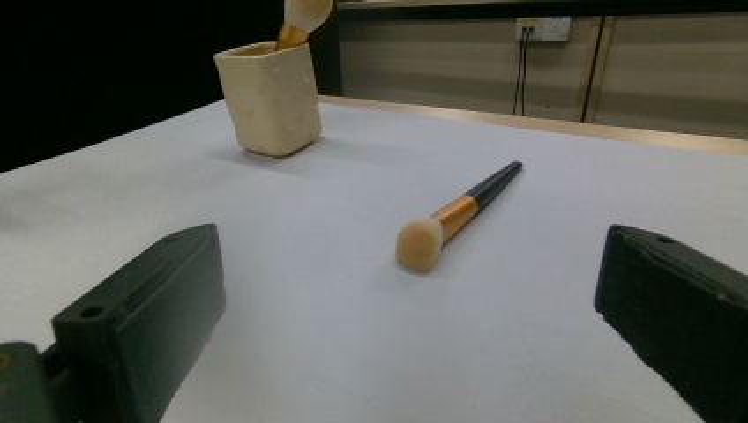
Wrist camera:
Edge to edge, the cream square cup at (269, 97) spans 10 centimeters.
The distance from the makeup brush at (300, 20) to the cream square cup at (269, 97) is 8 centimeters.
